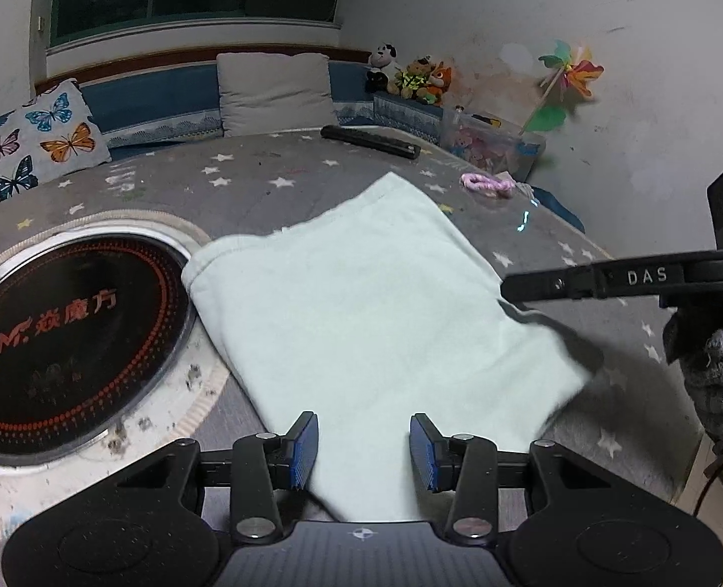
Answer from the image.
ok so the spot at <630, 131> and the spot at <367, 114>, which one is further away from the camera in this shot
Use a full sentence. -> As for the spot at <630, 131> and the spot at <367, 114>, the farther away is the spot at <367, 114>.
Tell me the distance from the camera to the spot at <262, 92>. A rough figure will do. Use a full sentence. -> The spot at <262, 92> appears at a camera distance of 5 ft.
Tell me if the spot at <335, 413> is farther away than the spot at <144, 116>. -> no
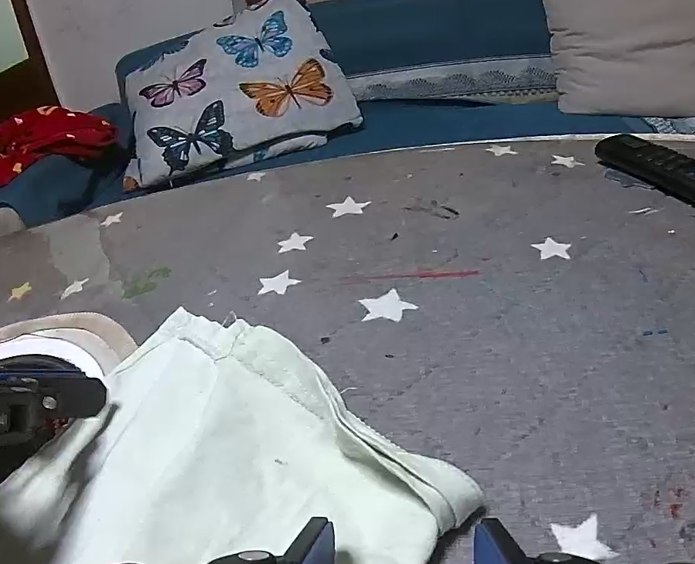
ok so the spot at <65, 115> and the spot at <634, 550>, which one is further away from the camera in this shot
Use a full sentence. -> As for the spot at <65, 115> and the spot at <634, 550>, the farther away is the spot at <65, 115>.
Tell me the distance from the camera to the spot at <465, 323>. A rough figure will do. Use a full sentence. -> The spot at <465, 323> appears at a camera distance of 1 ft.
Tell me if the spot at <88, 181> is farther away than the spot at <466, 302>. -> yes
